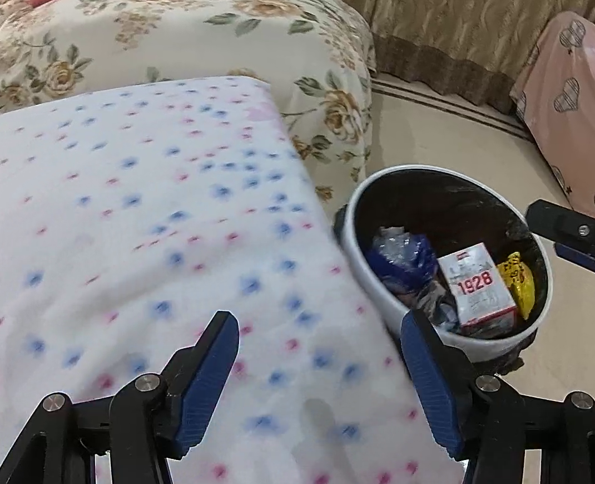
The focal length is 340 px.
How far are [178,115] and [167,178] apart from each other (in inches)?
3.93

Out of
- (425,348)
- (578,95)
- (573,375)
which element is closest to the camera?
(425,348)

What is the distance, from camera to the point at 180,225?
217mm

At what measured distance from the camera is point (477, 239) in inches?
13.72

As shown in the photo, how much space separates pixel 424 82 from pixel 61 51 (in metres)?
1.85

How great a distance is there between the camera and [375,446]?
0.14 meters

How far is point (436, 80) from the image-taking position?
1736mm

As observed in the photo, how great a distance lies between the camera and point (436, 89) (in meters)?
1.76

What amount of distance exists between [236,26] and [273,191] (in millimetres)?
674

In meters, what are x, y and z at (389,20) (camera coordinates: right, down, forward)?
(0.482, -1.188, 1.524)

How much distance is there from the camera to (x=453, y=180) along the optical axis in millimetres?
332

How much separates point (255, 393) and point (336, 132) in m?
0.72

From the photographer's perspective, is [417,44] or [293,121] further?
[417,44]

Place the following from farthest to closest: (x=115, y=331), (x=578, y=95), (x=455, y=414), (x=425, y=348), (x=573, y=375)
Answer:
(x=578, y=95)
(x=573, y=375)
(x=115, y=331)
(x=425, y=348)
(x=455, y=414)

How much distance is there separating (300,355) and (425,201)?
0.25 m

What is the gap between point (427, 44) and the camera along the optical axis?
1.59m

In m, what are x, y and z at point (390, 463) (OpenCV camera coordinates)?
(0.042, 0.106, 0.134)

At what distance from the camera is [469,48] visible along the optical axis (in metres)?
1.54

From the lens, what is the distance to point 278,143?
28.9cm

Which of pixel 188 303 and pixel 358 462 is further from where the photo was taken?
pixel 188 303

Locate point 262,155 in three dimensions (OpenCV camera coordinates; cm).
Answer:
(-2.9, -7.0, 27.3)

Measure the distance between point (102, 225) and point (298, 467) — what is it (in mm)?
190

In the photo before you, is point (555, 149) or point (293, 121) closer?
point (293, 121)
